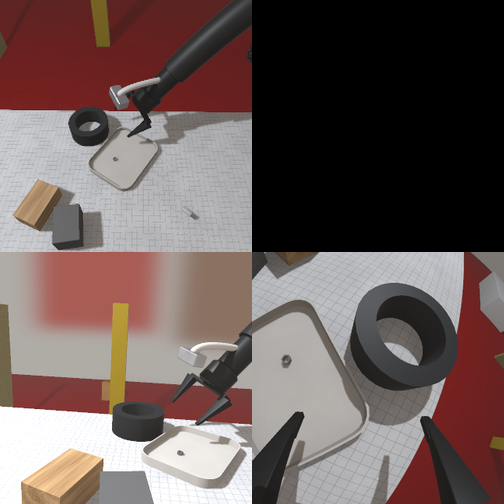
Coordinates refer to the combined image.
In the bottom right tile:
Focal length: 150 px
camera to the tray @ (292, 385) distance pls
Report lengths in metres. Roughly is fine. 0.14 meters
camera to the nut @ (283, 360) distance pls
Report lengths in metres. Roughly is fine. 0.14 meters
camera to the spot at (496, 416) distance pls
Report lengths in metres. Roughly is fine. 1.53 meters
camera to the spot at (501, 413) distance pls
Report lengths in metres. Roughly is fine. 1.58 meters
camera to the spot at (503, 321) distance pls
Report lengths in metres. Roughly is fine. 1.67 meters
camera to the spot at (406, 307) distance pls
Report lengths in metres. Roughly is fine. 0.16 meters
How much distance lies between the tray @ (292, 385) and the spot at (382, 438), point to point in metres? Roughly is fine. 0.11 meters
